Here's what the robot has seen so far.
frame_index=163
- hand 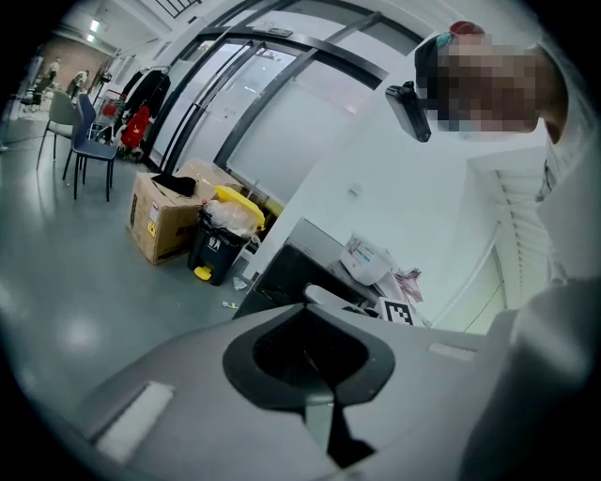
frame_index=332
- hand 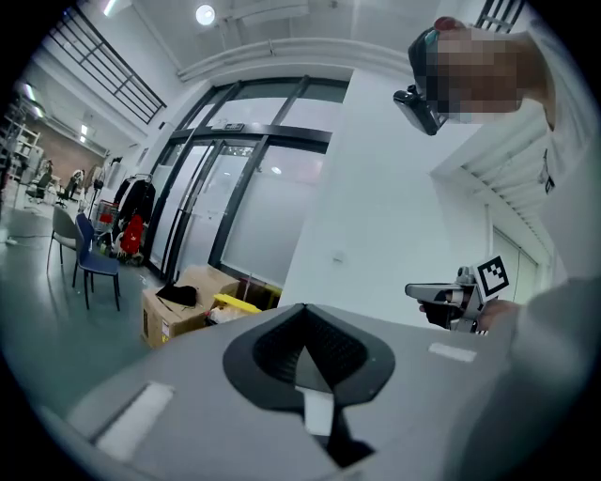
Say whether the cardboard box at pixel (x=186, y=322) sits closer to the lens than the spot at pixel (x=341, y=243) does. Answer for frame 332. yes
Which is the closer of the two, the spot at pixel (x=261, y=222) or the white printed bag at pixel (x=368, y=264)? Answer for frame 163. That's the white printed bag at pixel (x=368, y=264).
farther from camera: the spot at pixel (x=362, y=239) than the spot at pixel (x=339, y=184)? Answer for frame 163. no
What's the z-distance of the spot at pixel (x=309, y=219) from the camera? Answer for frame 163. It's about 112.7 cm away.
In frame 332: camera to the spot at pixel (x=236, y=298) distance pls Somewhere near 136.2 cm.
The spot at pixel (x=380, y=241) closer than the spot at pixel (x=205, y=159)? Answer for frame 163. yes
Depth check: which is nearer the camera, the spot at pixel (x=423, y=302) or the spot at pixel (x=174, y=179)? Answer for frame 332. The closer one is the spot at pixel (x=423, y=302).
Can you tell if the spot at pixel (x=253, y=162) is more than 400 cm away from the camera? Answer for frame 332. no
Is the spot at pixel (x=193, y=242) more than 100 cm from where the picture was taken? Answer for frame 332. yes
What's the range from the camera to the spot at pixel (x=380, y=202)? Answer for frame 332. I'd estimate 118.1 cm.
